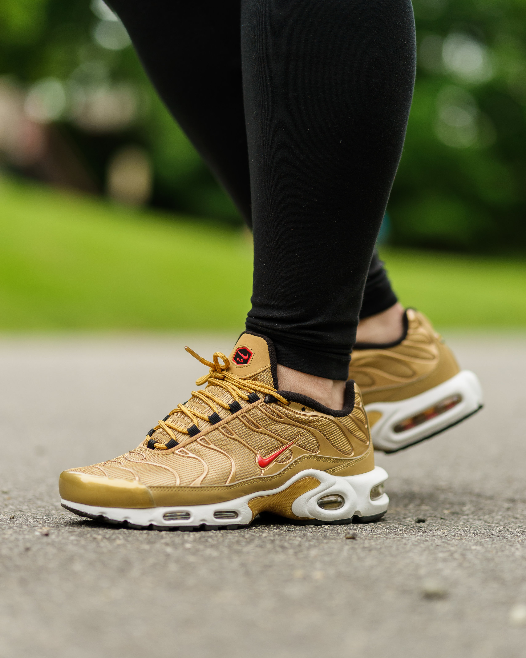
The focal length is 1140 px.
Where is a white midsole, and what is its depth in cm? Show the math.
Pixel: (241, 505)
Edge pixels: (62, 503), (385, 495)
Apparent size = sqrt((385 - 62)^2 + (503 - 495)^2) = 323 px
Real size: about 27.8 cm
Distance = focal length * real size / apparent size = 1140 * 27.8 / 323 = 98.1 cm
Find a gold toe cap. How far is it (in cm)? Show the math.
Pixel: (103, 491)
Edge pixels: (58, 484), (152, 499)
Apparent size = sqrt((152 - 58)^2 + (499 - 484)^2) = 95 px
Real size: about 7.6 cm
Distance = focal length * real size / apparent size = 1140 * 7.6 / 95 = 91.2 cm
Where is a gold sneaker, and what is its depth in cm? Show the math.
Pixel: (238, 455)
Edge pixels: (59, 484), (369, 439)
Apparent size = sqrt((369 - 59)^2 + (484 - 439)^2) = 313 px
Real size: about 26.7 cm
Distance = focal length * real size / apparent size = 1140 * 26.7 / 313 = 97.2 cm
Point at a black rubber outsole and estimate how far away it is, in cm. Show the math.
Pixel: (226, 526)
Edge pixels: (66, 508), (384, 513)
Apparent size = sqrt((384 - 66)^2 + (513 - 508)^2) = 318 px
Real size: about 27.4 cm
Distance = focal length * real size / apparent size = 1140 * 27.4 / 318 = 98.2 cm
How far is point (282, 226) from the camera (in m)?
0.956
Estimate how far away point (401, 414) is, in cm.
119.8
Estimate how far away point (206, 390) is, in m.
0.995
